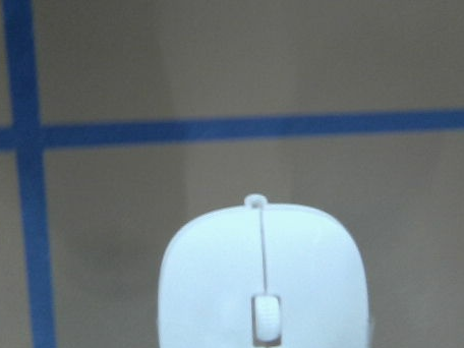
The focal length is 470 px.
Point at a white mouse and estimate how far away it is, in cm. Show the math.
Pixel: (262, 279)
Edges: (160, 276), (364, 276)
Size in pixels = 364 - 160 = 204 px
Real size ≈ 5.4 cm
Distance = focal length * real size / size in pixels = 470 * 5.4 / 204 = 12.4 cm
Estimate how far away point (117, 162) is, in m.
0.194
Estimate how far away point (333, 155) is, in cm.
21.5
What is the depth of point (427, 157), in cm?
22.6
